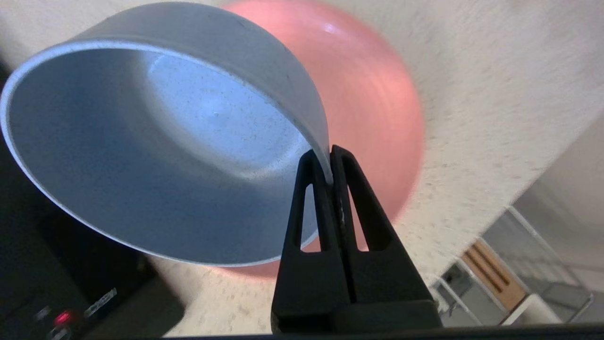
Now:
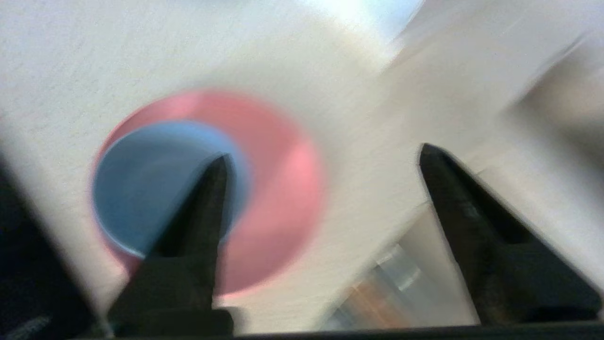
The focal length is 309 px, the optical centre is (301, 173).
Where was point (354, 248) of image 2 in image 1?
[448, 213]
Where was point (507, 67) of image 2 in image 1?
out of view
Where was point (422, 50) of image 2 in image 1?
out of view
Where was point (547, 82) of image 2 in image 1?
out of view
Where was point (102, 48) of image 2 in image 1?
out of view
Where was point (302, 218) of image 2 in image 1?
[378, 176]
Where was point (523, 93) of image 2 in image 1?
out of view
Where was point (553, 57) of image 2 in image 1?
out of view
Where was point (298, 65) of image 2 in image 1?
out of view
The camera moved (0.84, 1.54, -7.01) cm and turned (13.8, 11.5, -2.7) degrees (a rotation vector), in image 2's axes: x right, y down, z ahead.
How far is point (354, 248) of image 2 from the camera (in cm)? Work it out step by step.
Match in image 1: (448, 213)
Lens distortion: small
Corrected for the turn = (448, 213) rotated by (-13.8, -11.5, 2.7) degrees = (380, 293)
Parallax in y = 293 − 248 = 45 px
Pixels from centre = 293 − 173 = 120 px
Depth = (focal length × move down − pixels from centre × move ahead) / parallax = (309 × 1.54 − 120 × (-7.01)) / 45 = (475.86 − (-841.2)) / 45 = 1317.06 / 45 = 29.3 cm
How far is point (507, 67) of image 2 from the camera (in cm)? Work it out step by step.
Match in image 1: out of view, so can't triangulate
Depth by eye ≈ 46.8 cm
